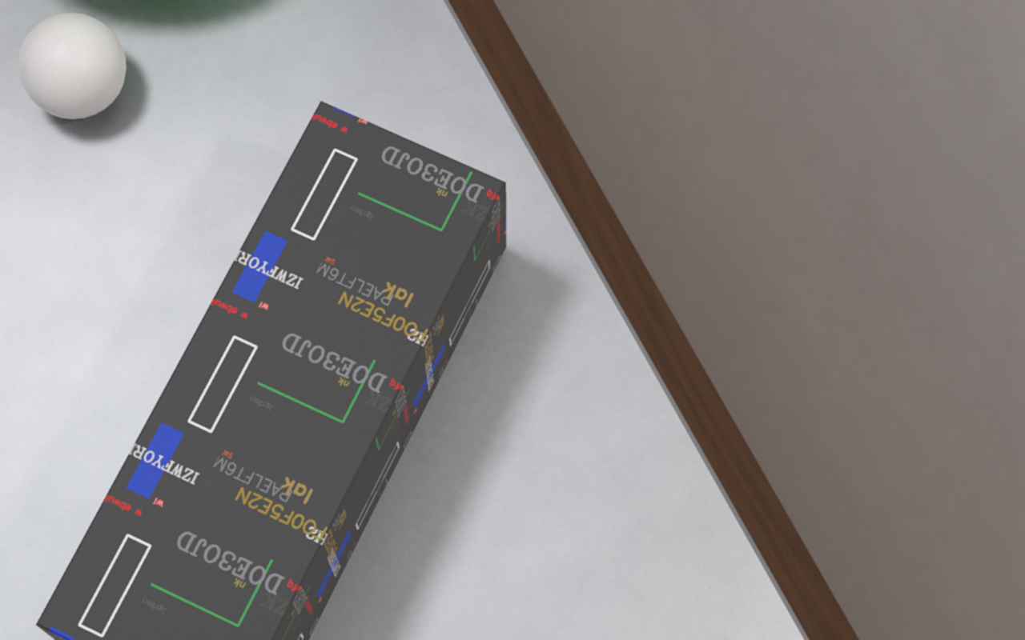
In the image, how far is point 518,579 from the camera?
754 millimetres

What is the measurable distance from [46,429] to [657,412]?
0.737 ft

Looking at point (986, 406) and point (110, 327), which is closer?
point (110, 327)

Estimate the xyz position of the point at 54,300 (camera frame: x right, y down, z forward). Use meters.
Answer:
(-0.172, -0.007, 0.786)

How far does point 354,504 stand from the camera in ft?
2.35

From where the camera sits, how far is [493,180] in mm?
727

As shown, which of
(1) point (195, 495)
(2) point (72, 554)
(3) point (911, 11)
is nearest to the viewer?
(1) point (195, 495)

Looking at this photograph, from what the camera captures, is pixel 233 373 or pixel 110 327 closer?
pixel 233 373

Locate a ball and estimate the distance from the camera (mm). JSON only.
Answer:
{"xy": [72, 66], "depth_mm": 774}

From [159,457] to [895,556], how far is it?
0.88 meters

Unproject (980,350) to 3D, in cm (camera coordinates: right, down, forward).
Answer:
(25.2, 1.7, 112.8)

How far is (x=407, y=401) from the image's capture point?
727 mm

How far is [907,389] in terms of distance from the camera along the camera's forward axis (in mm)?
1277

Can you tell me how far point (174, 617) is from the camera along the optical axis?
68.1 cm

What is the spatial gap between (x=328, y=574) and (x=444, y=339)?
93 mm

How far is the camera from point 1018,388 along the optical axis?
1102 millimetres

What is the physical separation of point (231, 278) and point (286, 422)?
2.17 inches

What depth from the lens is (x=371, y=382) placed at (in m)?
0.70
